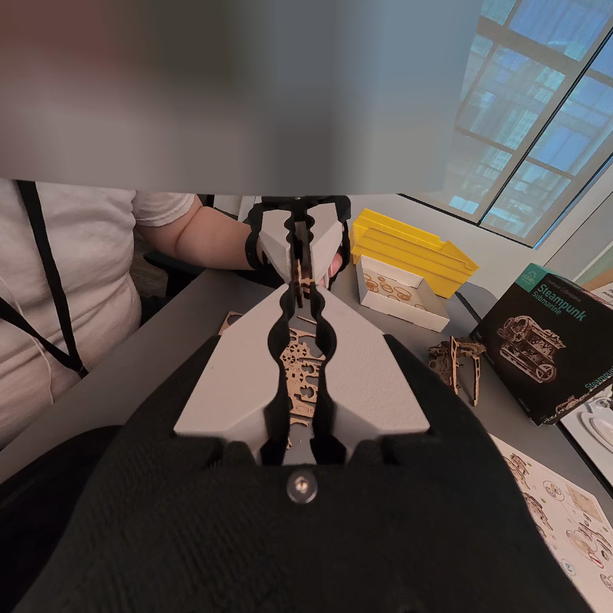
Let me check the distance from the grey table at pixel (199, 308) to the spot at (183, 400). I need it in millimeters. 285 mm
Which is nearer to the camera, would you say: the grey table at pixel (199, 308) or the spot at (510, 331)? the grey table at pixel (199, 308)
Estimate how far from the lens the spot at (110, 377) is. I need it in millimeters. 226 mm
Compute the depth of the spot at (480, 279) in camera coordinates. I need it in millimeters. 3108 mm
